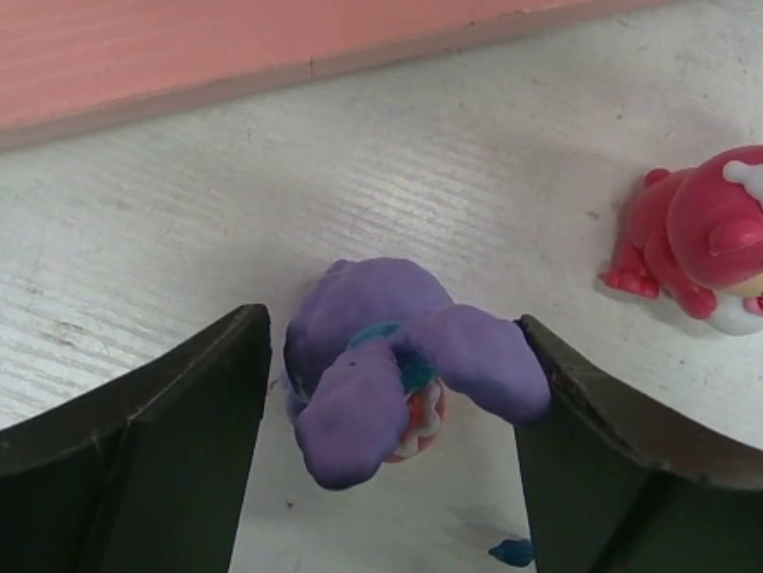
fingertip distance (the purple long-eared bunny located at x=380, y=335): 2.8 cm
